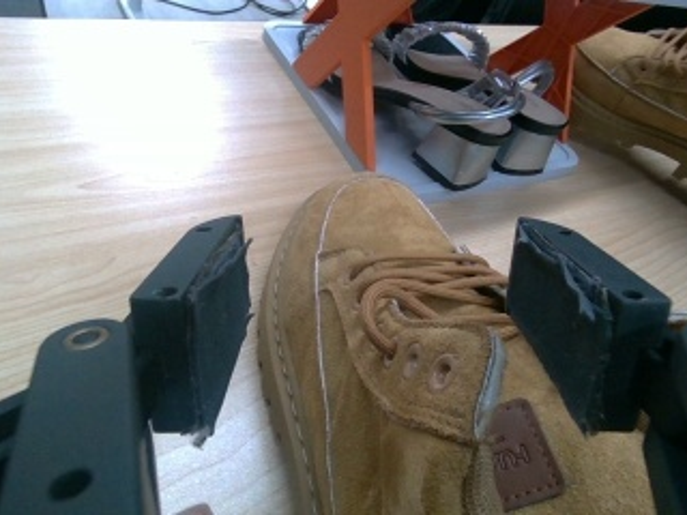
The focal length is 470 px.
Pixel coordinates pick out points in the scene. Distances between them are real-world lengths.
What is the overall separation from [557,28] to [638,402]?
0.460m

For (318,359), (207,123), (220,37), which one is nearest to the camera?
(318,359)

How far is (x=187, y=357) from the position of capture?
76 millimetres

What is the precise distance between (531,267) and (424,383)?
35 mm

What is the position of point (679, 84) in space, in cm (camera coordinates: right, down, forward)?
(30.8, -15.9, 41.9)

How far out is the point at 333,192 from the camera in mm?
257

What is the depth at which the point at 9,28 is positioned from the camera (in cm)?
36.5

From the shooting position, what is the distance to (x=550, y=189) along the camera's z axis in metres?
0.424

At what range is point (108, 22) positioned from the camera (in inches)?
16.01

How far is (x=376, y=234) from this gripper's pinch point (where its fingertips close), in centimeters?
11.0

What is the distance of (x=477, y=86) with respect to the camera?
36.2cm

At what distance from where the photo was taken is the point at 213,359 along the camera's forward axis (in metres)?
0.085

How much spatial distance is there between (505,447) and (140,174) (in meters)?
0.270

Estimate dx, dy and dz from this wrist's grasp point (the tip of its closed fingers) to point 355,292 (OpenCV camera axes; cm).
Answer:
(-0.7, 1.2, 7.5)

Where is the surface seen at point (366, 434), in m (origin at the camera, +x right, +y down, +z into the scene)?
(0.007, 0.054, 0.141)

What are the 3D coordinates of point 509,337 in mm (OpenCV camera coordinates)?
(64, 31, 177)

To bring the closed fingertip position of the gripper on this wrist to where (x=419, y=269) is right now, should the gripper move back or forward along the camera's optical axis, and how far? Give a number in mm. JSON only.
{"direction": "forward", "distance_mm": 79}

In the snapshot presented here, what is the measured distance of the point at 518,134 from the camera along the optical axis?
0.374 metres

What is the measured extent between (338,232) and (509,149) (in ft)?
0.737

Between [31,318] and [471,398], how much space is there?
225 millimetres

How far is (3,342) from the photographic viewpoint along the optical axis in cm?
21.8

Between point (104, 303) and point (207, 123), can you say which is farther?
point (207, 123)

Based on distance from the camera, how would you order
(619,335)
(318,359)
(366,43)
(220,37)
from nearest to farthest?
(619,335)
(318,359)
(366,43)
(220,37)

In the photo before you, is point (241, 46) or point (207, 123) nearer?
point (207, 123)

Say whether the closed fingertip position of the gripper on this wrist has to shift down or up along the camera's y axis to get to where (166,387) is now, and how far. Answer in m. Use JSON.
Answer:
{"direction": "down", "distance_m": 0.020}

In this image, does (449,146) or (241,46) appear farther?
(241,46)

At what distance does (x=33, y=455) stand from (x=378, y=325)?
109 millimetres
